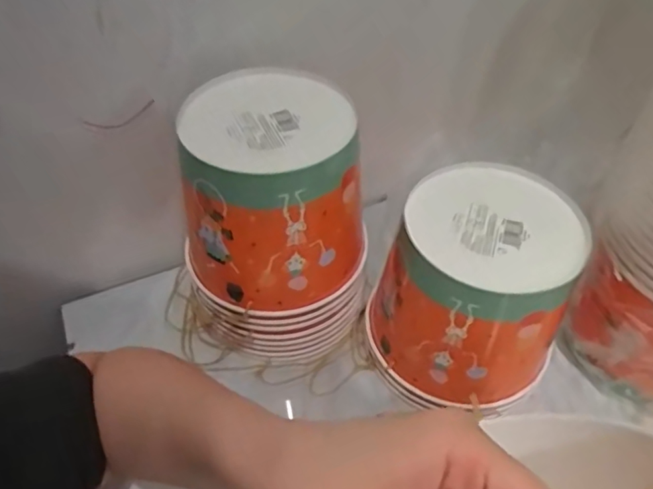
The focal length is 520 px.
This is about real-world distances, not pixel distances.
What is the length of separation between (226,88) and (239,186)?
10.8 cm

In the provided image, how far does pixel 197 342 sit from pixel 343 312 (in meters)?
0.148

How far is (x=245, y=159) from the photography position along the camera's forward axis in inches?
14.61

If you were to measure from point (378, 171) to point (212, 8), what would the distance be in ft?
0.858

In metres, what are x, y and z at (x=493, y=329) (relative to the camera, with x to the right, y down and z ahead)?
(0.115, 0.058, 0.361)

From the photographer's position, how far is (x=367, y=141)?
563mm

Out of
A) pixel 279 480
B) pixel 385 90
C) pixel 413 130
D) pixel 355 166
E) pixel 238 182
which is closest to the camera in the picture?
pixel 279 480

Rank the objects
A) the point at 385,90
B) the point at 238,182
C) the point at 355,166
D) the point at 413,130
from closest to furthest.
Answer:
the point at 238,182, the point at 355,166, the point at 385,90, the point at 413,130

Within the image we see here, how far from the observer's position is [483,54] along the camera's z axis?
0.533 m

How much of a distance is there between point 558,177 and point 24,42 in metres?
0.451

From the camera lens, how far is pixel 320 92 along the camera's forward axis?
0.416 m

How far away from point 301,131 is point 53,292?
32.6 cm

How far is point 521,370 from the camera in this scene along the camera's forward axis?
0.397m

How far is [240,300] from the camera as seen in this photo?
0.419 metres

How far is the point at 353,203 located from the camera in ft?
1.313

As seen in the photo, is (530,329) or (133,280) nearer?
(530,329)

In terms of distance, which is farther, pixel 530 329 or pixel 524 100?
pixel 524 100

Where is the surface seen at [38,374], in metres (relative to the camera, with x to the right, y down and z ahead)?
(-0.196, 0.088, 0.349)

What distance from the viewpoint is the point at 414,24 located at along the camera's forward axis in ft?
1.530

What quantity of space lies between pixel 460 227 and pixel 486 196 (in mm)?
38

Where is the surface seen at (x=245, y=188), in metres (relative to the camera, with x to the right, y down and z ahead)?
(-0.053, -0.037, 0.344)

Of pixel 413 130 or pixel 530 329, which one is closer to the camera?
pixel 530 329

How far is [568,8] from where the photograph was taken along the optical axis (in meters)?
0.521
